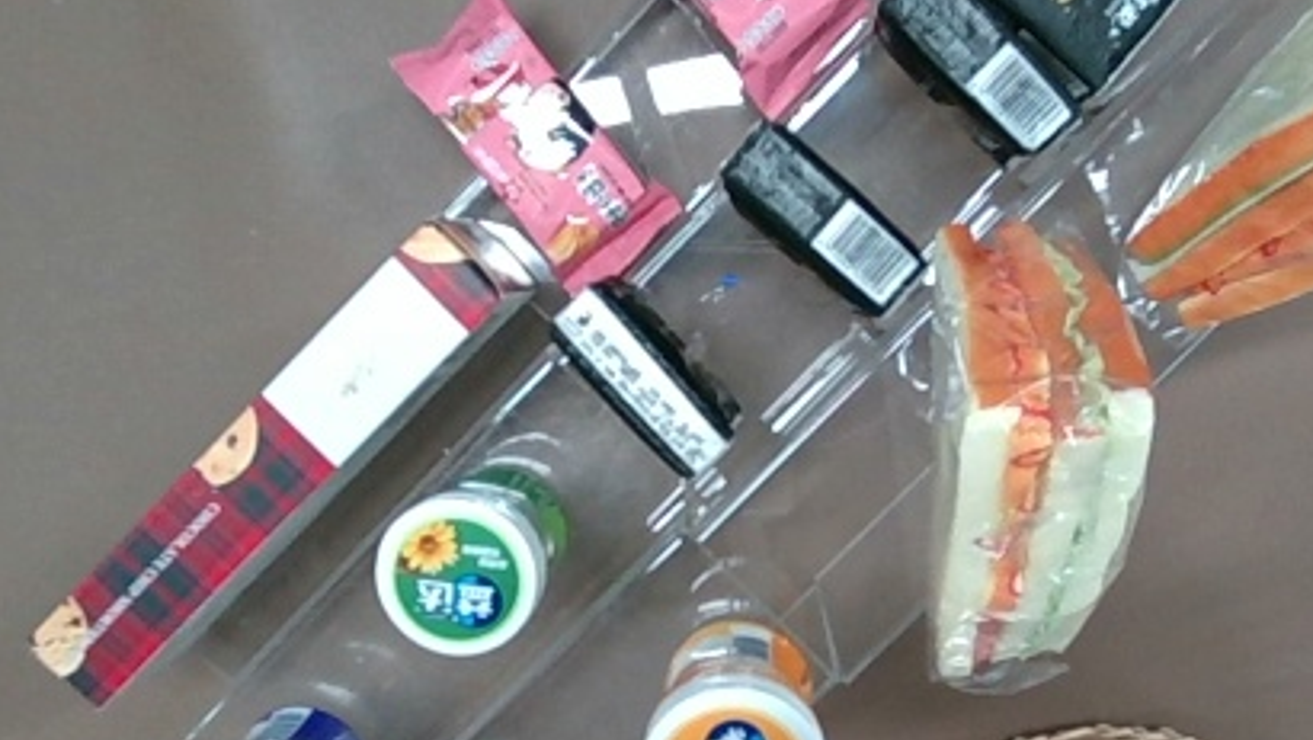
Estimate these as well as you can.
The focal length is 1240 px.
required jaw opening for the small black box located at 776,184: 3 cm.
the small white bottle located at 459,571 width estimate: 5 cm.
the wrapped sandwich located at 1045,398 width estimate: 5 cm.
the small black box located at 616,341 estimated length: 7 cm.
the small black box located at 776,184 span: 7 cm.
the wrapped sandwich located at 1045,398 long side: 15 cm.
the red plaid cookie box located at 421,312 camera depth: 46 cm.
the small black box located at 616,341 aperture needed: 3 cm.
